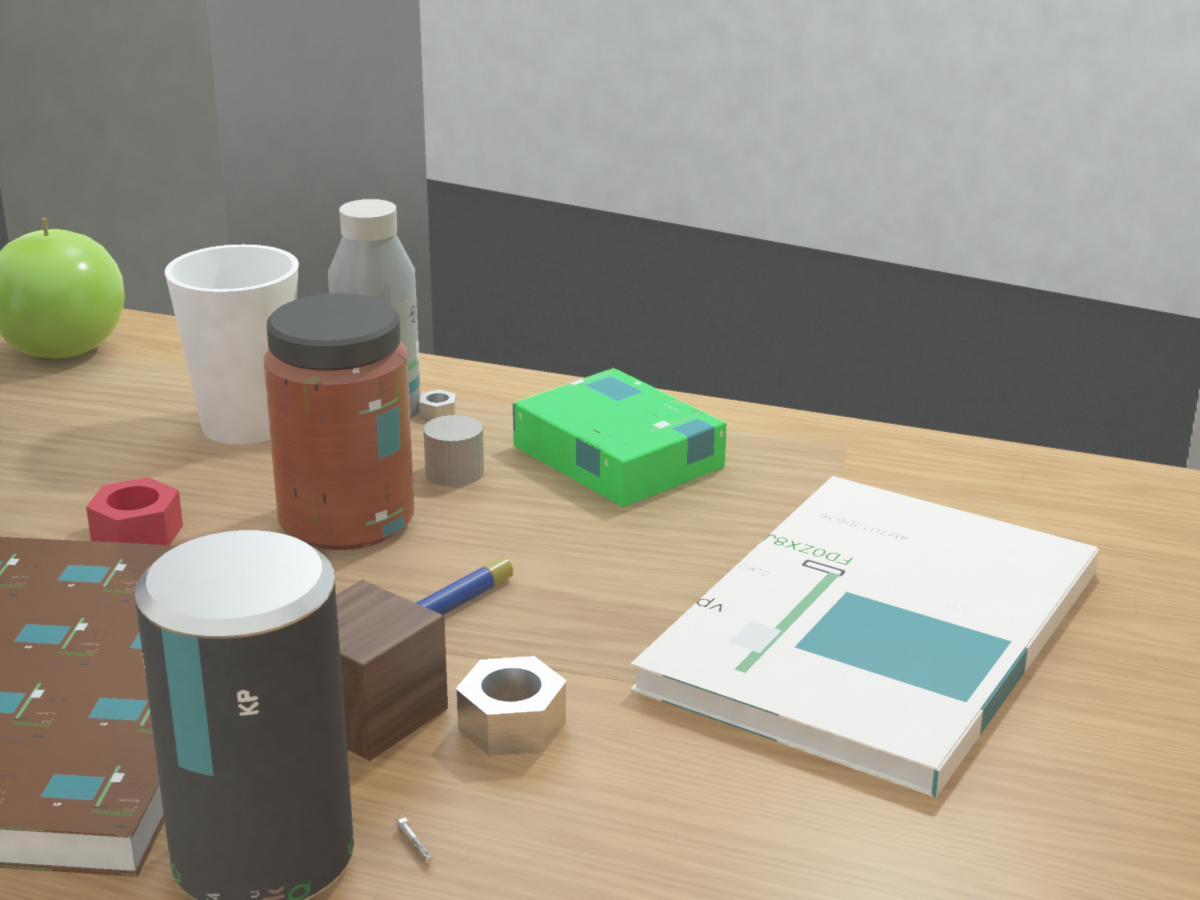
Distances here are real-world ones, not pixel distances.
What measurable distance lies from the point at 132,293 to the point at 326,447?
142.0 centimetres

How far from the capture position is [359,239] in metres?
0.93

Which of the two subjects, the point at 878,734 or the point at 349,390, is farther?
the point at 349,390

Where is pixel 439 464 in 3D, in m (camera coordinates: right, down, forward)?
(-0.082, 0.007, 0.903)

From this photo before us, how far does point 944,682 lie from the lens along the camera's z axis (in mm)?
726

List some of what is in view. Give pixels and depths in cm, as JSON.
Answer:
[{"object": "nut", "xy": [135, 513], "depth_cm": 83.7}, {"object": "cap", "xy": [454, 450], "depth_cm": 89.8}]

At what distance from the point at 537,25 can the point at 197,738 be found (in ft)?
11.19

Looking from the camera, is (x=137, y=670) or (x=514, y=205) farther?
(x=514, y=205)

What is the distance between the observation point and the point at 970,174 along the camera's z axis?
350.0 cm

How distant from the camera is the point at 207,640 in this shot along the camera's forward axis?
22.20 inches

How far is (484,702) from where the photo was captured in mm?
700

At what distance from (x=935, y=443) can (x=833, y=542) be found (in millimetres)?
152

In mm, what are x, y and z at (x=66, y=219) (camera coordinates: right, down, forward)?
(-648, -280, 2138)

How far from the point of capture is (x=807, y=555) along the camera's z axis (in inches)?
32.22

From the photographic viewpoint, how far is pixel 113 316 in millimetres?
1038

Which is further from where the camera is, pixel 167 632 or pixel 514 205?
pixel 514 205

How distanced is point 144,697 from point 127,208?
4.915 ft

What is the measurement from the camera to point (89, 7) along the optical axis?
2.00m
